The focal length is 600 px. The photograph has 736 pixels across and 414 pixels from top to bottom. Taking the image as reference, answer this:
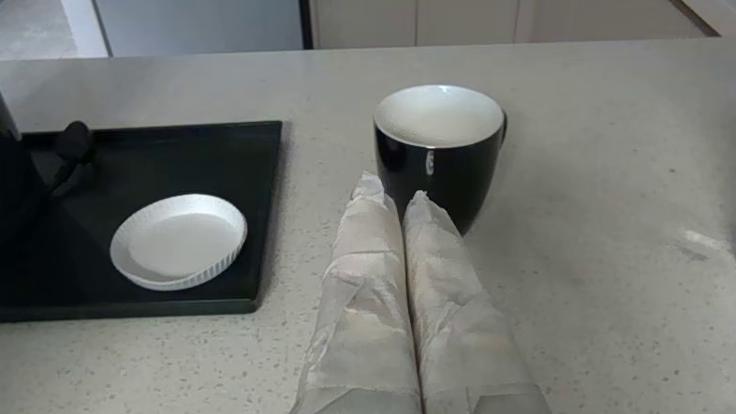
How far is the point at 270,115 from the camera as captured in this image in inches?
23.38

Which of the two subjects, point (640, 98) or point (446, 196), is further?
point (640, 98)

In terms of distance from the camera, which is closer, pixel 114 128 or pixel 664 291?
pixel 664 291

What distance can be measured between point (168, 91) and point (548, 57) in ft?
1.332

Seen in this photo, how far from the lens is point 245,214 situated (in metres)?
0.473

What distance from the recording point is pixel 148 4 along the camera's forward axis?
5.423ft

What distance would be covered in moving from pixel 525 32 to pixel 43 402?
5.570ft

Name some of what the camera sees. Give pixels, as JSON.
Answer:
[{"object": "cup", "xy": [439, 139]}]

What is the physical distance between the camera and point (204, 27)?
1.696m

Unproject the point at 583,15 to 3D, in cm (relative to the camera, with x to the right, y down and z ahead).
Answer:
(46.7, -41.1, 135.8)

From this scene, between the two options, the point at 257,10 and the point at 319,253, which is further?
the point at 257,10

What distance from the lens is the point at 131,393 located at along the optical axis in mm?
339

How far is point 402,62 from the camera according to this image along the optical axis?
674 millimetres

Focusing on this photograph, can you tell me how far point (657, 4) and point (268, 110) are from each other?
749 mm

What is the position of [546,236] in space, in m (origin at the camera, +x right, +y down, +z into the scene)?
(0.133, 0.023, 0.455)

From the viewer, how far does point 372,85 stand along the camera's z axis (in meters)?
0.629

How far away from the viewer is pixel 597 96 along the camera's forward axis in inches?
23.82

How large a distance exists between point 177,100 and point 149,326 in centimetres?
30.8
